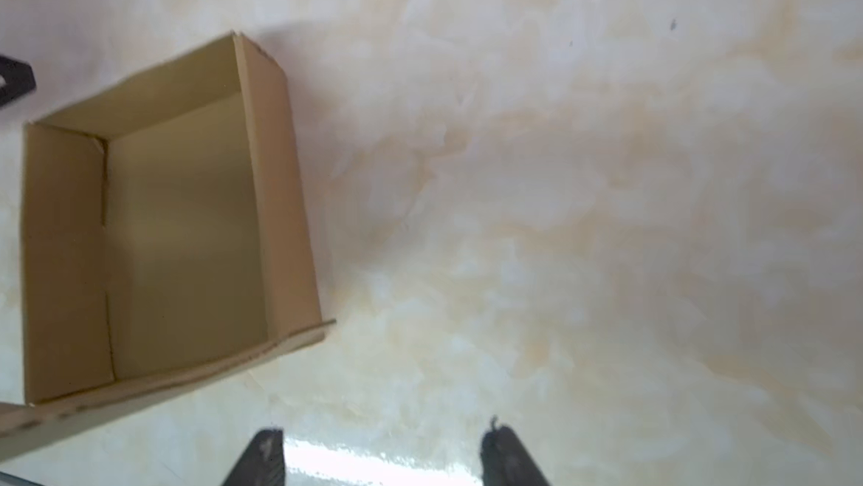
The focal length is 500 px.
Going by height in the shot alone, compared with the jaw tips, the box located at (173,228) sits higher.
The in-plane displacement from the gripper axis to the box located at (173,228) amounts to 5.2 inches left and 3.2 inches down.
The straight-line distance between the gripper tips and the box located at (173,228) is 10.0 inches.
